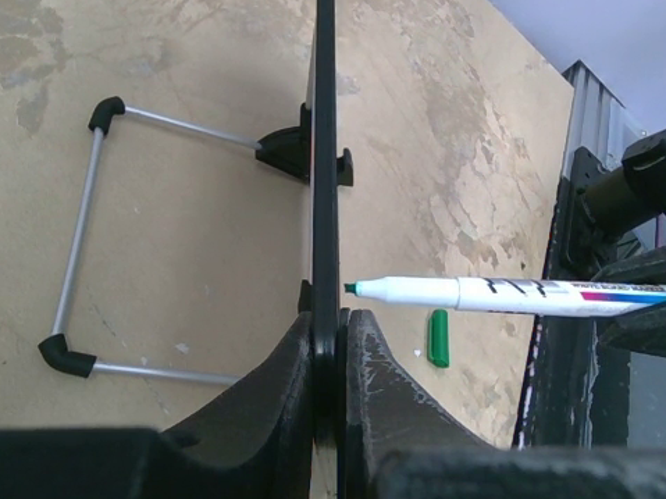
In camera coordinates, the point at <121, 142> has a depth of 35.2cm.
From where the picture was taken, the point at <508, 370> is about 45.4cm away.
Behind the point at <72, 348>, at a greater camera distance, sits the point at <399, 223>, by 16.7cm.
